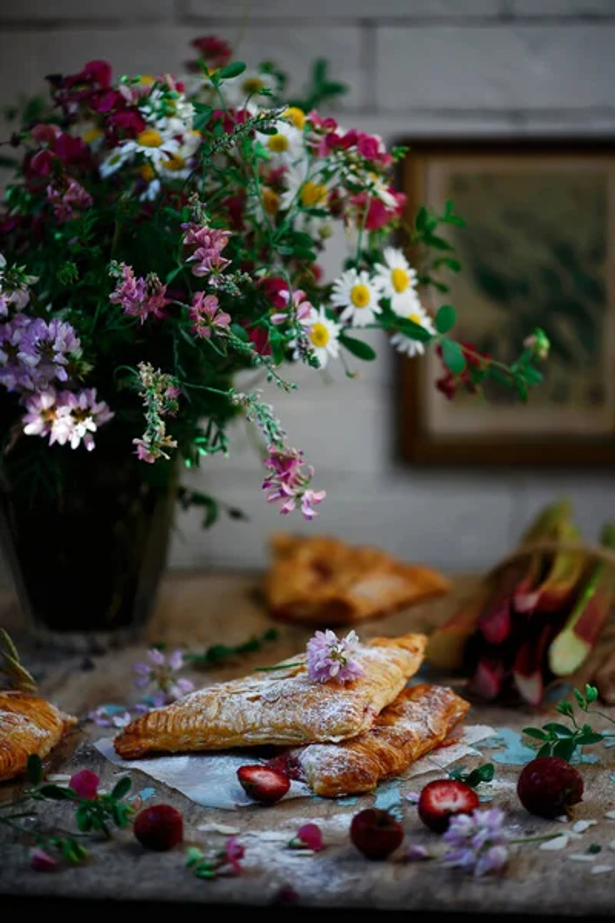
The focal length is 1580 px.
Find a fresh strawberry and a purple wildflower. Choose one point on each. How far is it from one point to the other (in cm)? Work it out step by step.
Fresh strawberry: at (549, 786), depth ~ 67.4 cm
Purple wildflower: at (291, 482), depth ~ 72.6 cm
Gap across the image ~ 17.0 cm
Depth gap = 72.6 - 67.4 = 5.2 cm
Total distance = sqrt(gap across the image**2 + depth gap**2) = sqrt(17.0**2 + 5.2**2) = 17.8 cm
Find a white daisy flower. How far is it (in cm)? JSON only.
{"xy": [142, 146], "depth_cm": 76.5}
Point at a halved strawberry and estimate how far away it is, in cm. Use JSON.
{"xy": [445, 802], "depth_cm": 66.4}
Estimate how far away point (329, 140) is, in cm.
78.1
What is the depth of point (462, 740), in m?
0.76
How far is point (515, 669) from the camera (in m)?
0.82
